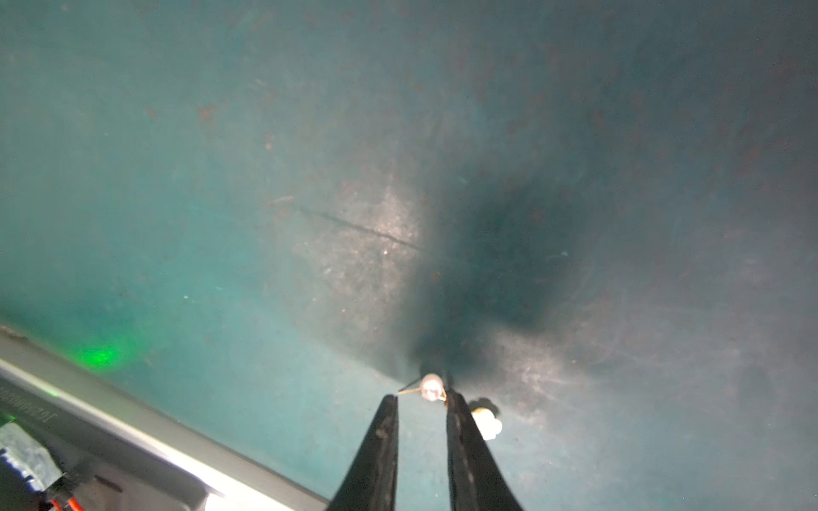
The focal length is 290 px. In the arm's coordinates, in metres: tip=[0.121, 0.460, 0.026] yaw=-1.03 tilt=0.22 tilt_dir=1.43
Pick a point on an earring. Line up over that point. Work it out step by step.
Earring: at (431, 388)
Where the gripper would land: (418, 396)
Offset right in the image ≈ 0.005 m
Offset up in the image ≈ 0.004 m
Image right, in the arm's axes = (cos(yaw), sin(yaw)) = (cos(-1.03), sin(-1.03)) = (0.515, -0.857)
Image up, in the arm's axes = (-sin(yaw), cos(yaw)) = (0.857, 0.515)
Move = offset right · image right + offset up · image up = 0.005 · (0.515, -0.857) + 0.004 · (0.857, 0.515) = (0.006, -0.002) m
New position = tip + move = (0.121, 0.460) + (0.006, -0.002) = (0.127, 0.458) m
Length of the move = √(0.006² + (-0.002)²) = 0.006 m
Lined up to begin with (within 0.02 m)? 0.006 < 0.02, so yes
